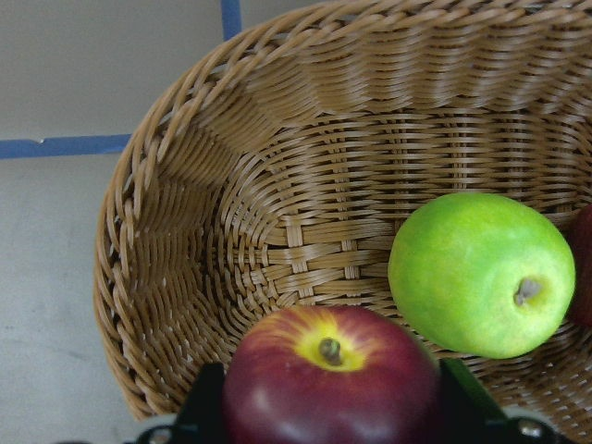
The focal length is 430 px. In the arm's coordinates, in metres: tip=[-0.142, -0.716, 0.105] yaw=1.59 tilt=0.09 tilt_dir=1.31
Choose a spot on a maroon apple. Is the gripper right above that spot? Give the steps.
Maroon apple: pixel (328, 388)
Where the gripper would land: (305, 300)
Gap right in the image ~ -0.006 m (measured in the arm's xy plane; from this camera angle, the point appears right of the landing spot)
Gap up in the image ~ 0.016 m (measured in the arm's xy plane; from this camera angle, the point appears below the landing spot)
Image right, in the arm's axes = (cos(yaw), sin(yaw)) = (cos(1.59), sin(1.59)) = (-0.019, 1.000)
Image up, in the arm's axes = (-sin(yaw), cos(yaw)) = (-1.000, -0.019)
Move = gap right * image right + gap up * image up = -0.006 * (-0.019, 1.000) + 0.016 * (-1.000, -0.019) = (-0.016, -0.006) m
New position = tip + move = (-0.142, -0.716) + (-0.016, -0.006) = (-0.158, -0.722) m
Distance to move = sqrt((-0.016)**2 + (-0.006)**2) = 0.017 m
Lined up (within 0.02 m)? 0.017 < 0.02, so yes
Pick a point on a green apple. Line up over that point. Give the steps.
Green apple: pixel (481, 274)
Where the gripper would land: (305, 300)
Gap right in the image ~ 0.069 m
Gap up in the image ~ 0.032 m
Image right, in the arm's axes = (cos(yaw), sin(yaw)) = (cos(1.59), sin(1.59)) = (-0.019, 1.000)
Image up, in the arm's axes = (-sin(yaw), cos(yaw)) = (-1.000, -0.019)
Move = gap right * image right + gap up * image up = 0.069 * (-0.019, 1.000) + 0.032 * (-1.000, -0.019) = (-0.033, 0.068) m
New position = tip + move = (-0.142, -0.716) + (-0.033, 0.068) = (-0.175, -0.648) m
Distance to move = sqrt((-0.033)**2 + 0.068**2) = 0.076 m
Lined up to begin with (within 0.02 m)? 0.076 >= 0.02, so no
